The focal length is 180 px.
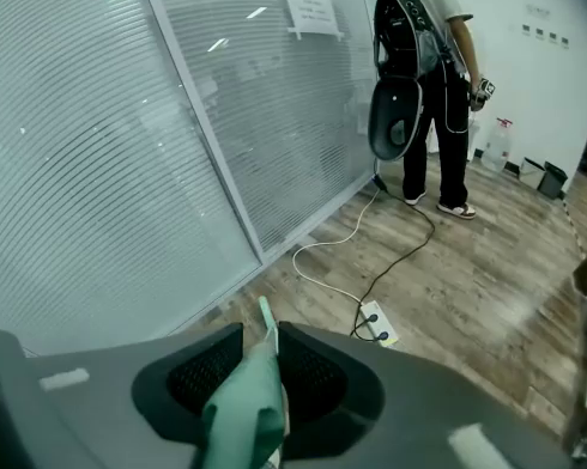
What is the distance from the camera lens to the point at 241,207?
2.385 ft

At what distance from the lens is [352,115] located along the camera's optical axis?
100.8cm

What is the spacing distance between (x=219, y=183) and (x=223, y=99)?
30.8cm

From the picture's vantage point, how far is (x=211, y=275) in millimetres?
814

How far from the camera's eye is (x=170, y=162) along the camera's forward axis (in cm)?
49.0

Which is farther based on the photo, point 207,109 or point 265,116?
point 265,116

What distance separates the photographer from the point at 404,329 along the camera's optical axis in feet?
2.234

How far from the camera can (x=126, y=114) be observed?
0.330 metres

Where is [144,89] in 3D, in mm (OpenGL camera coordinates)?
(-410, 434, -332)

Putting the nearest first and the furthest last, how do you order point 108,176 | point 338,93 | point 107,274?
point 108,176, point 107,274, point 338,93

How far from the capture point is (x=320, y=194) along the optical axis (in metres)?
1.116

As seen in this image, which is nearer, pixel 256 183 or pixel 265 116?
pixel 265 116

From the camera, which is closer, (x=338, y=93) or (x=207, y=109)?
(x=207, y=109)

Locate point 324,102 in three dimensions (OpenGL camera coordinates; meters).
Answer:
(0.174, 0.665, -0.814)

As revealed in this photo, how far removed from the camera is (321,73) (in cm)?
72.5

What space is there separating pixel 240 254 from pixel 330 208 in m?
0.688

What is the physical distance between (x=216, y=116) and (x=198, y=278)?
0.691m

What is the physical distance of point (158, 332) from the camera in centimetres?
71.3

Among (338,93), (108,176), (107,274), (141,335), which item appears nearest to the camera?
(108,176)

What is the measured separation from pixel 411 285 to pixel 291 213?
71.6cm

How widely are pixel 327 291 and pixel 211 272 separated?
575 mm

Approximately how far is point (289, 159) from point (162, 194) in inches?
22.54

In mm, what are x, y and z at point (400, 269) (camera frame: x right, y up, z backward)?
(556, -177, -888)
